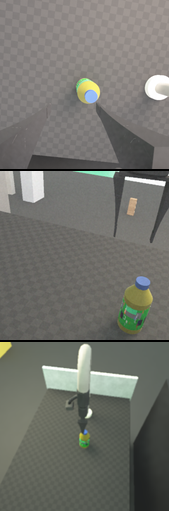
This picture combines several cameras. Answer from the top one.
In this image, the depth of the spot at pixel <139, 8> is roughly 15.0in.
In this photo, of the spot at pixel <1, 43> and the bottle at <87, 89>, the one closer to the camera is the bottle at <87, 89>.
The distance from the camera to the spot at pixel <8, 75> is 14.3in.
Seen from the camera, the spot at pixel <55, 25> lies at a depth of 14.1in.
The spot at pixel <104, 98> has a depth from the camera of 16.3in.
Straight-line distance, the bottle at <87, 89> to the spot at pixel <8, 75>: 11.5in.
